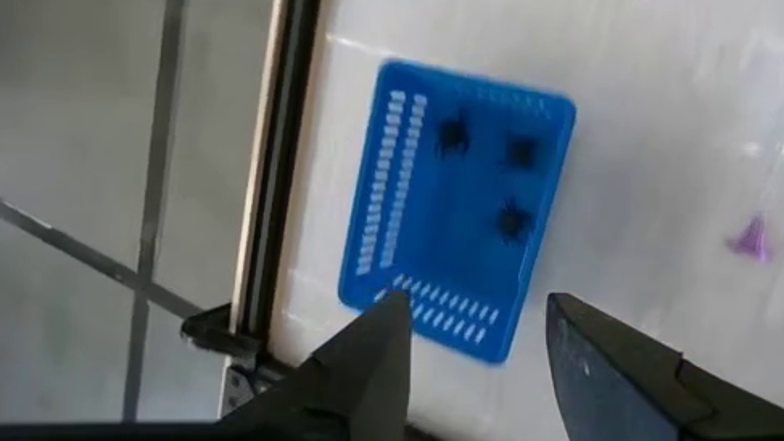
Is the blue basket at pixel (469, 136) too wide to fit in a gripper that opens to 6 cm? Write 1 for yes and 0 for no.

1

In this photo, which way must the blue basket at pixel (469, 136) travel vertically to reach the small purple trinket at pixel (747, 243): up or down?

down

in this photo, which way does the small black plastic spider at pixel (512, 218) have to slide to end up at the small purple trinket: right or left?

right

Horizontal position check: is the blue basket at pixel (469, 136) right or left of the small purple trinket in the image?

left

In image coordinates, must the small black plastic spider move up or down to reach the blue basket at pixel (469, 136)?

up

